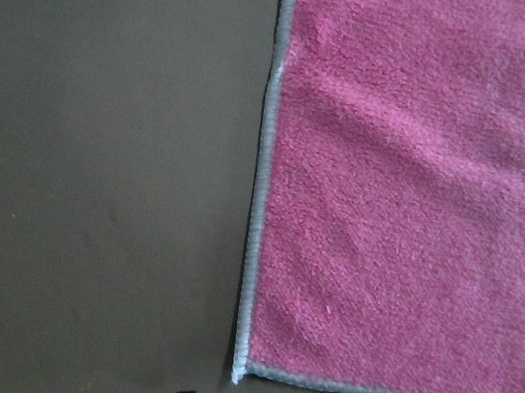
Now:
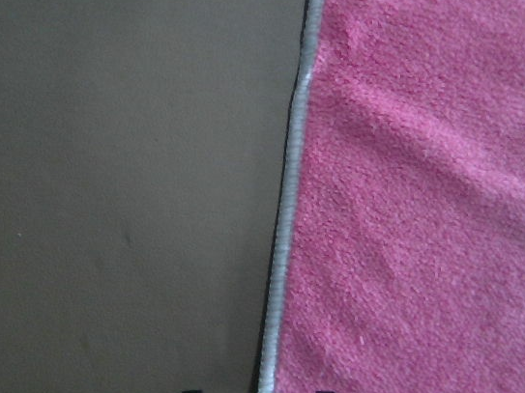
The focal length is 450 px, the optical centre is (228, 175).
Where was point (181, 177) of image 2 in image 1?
[163, 162]
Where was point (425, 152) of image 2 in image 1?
[387, 138]
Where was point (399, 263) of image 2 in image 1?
[363, 240]
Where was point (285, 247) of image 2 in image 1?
[259, 226]
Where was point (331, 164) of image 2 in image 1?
[301, 150]
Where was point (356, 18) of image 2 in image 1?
[325, 16]
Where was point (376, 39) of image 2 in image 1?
[343, 35]
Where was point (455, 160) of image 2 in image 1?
[415, 146]
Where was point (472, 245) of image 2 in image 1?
[430, 224]
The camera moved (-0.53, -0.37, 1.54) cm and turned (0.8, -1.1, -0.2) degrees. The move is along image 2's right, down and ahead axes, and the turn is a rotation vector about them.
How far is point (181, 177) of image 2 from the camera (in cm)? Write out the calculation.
In image 1: (163, 162)
Lens distortion: small
With the camera's turn undone = (163, 162) rotated by (-0.8, 1.1, 0.2) degrees = (172, 168)
Shift in x = 172 - 181 = -9 px, too small to triangulate
Depth ≈ 17.4 cm
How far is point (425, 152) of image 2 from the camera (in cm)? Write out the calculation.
In image 1: (387, 138)
Lens distortion: small
With the camera's turn undone = (387, 138) rotated by (-0.8, 1.1, 0.2) degrees = (397, 145)
Shift in x = 397 - 425 = -28 px
Pixels from centre = 397 - 228 = 169 px
Depth = (focal length × move right - pixels from centre × move ahead) / shift = (450 × (-0.53) - 169 × 1.54) / (-28) = (-238.5 - 260.26) / (-28) = -498.76 / (-28) = 17.8 cm
